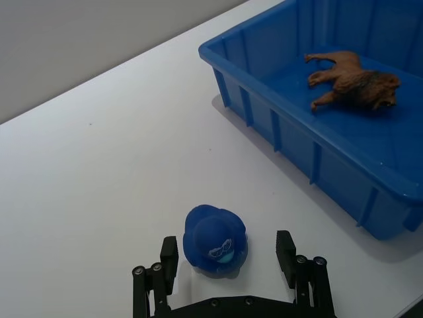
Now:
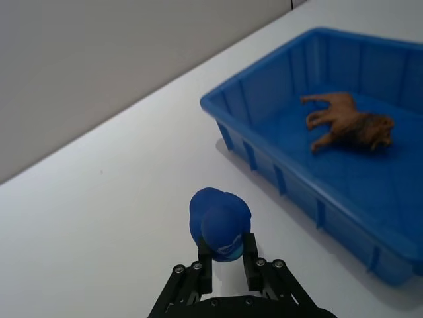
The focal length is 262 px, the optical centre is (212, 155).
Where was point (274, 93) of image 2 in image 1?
[277, 50]
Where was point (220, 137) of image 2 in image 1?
[217, 93]
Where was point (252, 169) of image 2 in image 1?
[247, 125]
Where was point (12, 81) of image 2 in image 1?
out of view
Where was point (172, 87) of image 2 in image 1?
[169, 45]
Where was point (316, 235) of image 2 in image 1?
[309, 191]
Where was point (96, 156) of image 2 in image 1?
[85, 109]
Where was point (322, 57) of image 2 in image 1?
[330, 15]
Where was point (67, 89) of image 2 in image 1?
[56, 36]
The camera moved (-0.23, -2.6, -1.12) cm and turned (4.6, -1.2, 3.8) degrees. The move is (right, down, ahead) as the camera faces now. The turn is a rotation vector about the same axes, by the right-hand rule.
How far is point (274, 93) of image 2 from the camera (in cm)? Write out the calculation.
In image 1: (277, 50)
Lens distortion: small
Corrected for the turn = (277, 50) rotated by (-4.6, 1.2, -3.8) degrees = (275, 69)
Disparity in y = 69 − 93 = -24 px
Pixels from centre = 69 − 155 = -86 px
Depth = (focal length × move down − pixels from centre × move ahead) ÷ disparity = (262 × (-2.6) − (-86) × (-1.12)) ÷ (-24) = (-681.2 − 96.32) ÷ (-24) = -777.52 ÷ (-24) = 32.4 cm
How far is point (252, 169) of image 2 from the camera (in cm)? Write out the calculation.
In image 1: (247, 125)
Lens distortion: small
Corrected for the turn = (247, 125) rotated by (-4.6, 1.2, -3.8) degrees = (251, 144)
Disparity in y = 144 − 169 = -25 px
Pixels from centre = 144 − 155 = -11 px
Depth = (focal length × move down − pixels from centre × move ahead) ÷ disparity = (262 × (-2.6) − (-11) × (-1.12)) ÷ (-25) = (-681.2 − 12.32) ÷ (-25) = -693.52 ÷ (-25) = 27.7 cm
